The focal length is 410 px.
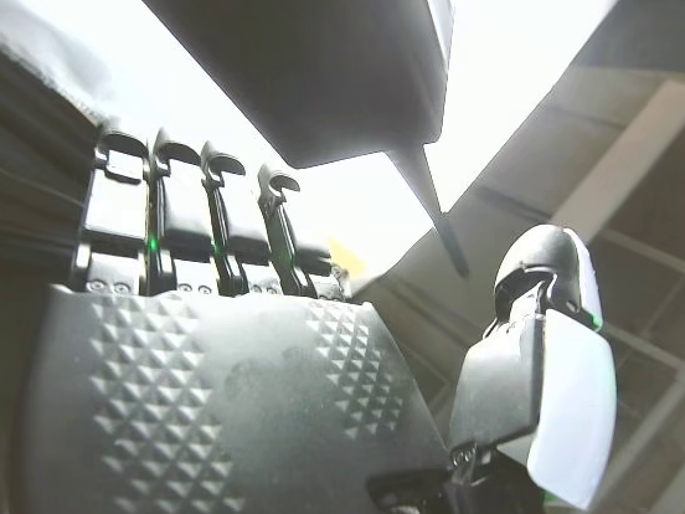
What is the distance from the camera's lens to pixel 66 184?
696 millimetres

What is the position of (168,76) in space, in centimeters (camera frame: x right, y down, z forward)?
(-18.1, -18.8, 43.6)

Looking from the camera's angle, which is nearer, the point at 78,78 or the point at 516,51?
the point at 78,78

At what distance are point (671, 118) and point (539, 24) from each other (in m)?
2.029

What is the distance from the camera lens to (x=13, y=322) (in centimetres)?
51.8

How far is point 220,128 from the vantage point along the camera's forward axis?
49.5 cm

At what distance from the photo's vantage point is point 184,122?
472 mm

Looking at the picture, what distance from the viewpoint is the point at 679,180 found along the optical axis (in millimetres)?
2312

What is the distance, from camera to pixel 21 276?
0.541 meters

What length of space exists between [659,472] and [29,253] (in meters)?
2.699

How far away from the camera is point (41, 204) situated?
621 millimetres

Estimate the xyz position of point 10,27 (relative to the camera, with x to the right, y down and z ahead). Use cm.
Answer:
(-27.5, -19.0, 34.0)

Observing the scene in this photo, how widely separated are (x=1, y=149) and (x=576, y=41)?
95.3 centimetres

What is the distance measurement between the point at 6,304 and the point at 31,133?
12.30 inches

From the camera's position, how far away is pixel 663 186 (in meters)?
2.317

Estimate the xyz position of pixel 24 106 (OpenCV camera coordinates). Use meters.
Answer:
(-0.521, -0.247, 0.673)

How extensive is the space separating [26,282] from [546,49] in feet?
2.841

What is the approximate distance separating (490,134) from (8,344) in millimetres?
789

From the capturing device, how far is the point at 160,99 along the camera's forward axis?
0.447m
